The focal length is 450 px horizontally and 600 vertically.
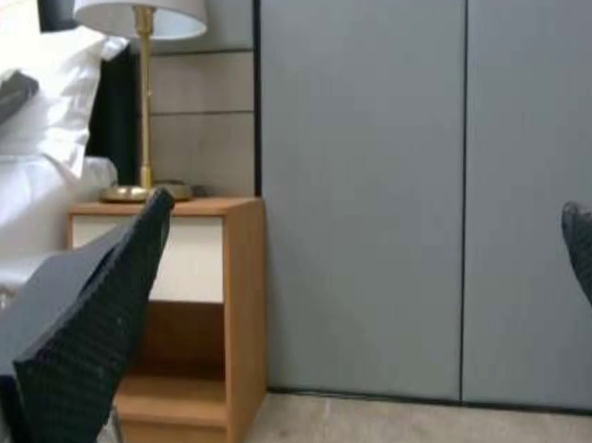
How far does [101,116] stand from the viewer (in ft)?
4.190

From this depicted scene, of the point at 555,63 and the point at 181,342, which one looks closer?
the point at 555,63

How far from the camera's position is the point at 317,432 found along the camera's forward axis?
1.112 m

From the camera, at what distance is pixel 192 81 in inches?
50.69

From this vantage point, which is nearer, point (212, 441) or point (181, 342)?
point (212, 441)

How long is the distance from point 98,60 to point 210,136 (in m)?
0.318

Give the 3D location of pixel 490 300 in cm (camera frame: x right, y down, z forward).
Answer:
(51.3, 15.6, 115.4)

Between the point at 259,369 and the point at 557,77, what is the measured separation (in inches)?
37.56

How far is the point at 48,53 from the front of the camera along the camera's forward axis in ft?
3.869

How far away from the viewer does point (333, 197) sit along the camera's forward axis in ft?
4.040

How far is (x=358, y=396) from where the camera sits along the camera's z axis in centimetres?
126.3

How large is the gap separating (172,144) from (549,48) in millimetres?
1020

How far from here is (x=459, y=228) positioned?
45.69 inches

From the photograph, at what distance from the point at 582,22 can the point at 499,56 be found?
204 millimetres

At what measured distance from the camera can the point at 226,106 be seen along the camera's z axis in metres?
1.272

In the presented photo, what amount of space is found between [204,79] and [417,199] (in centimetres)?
63.2

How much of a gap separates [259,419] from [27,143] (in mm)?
731

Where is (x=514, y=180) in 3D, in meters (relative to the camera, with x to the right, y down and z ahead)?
(0.559, -0.080, 1.118)

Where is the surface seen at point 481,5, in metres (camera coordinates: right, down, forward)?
(0.470, -0.412, 1.110)

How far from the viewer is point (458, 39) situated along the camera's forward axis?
3.702ft
